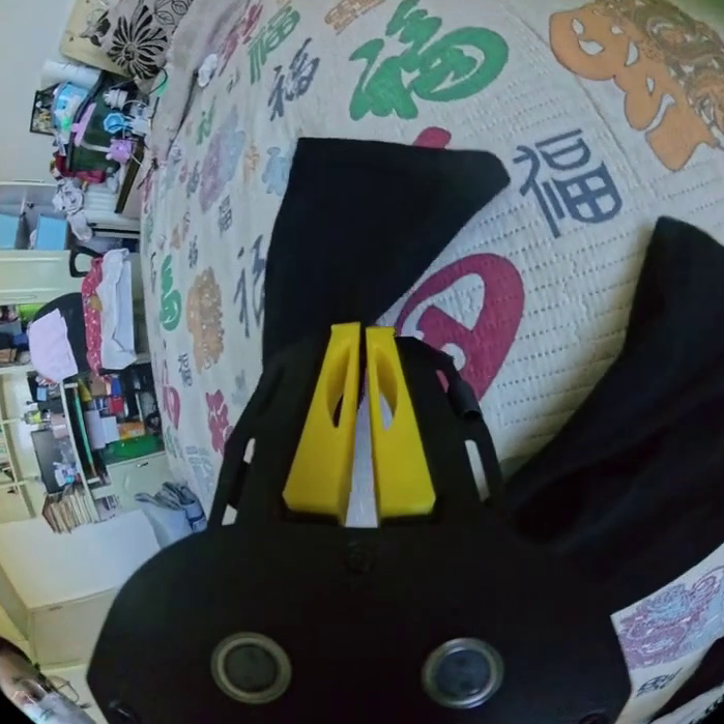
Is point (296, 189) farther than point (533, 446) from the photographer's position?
Yes

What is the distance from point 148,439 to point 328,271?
7.537 ft

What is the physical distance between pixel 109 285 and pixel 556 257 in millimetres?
1259

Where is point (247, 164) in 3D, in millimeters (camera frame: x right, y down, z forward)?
(-141, -235, 286)

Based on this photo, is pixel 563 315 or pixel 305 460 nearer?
pixel 305 460

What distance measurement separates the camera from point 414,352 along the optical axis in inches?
4.00

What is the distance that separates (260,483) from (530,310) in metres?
0.149

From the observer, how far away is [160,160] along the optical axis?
1.729 ft

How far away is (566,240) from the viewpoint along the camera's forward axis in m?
0.122

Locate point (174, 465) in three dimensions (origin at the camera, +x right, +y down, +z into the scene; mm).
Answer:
(-483, 276, 647)

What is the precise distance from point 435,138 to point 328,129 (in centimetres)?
10.8

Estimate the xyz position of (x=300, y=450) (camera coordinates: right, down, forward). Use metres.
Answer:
(-0.016, 0.023, 0.073)

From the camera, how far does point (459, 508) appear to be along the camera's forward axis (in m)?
0.060

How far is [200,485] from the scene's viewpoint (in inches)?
20.44

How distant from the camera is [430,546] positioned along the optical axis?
0.163 feet

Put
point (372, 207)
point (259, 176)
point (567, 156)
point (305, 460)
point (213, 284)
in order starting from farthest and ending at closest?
point (213, 284) > point (259, 176) > point (372, 207) > point (567, 156) > point (305, 460)

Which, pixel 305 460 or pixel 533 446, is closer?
pixel 305 460

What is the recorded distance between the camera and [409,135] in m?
0.162

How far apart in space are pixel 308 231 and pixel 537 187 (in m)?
0.173

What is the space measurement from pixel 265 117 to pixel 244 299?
0.725ft

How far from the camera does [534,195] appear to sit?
127mm

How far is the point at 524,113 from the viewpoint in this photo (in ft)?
0.383

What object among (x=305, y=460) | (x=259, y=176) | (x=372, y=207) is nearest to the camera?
(x=305, y=460)
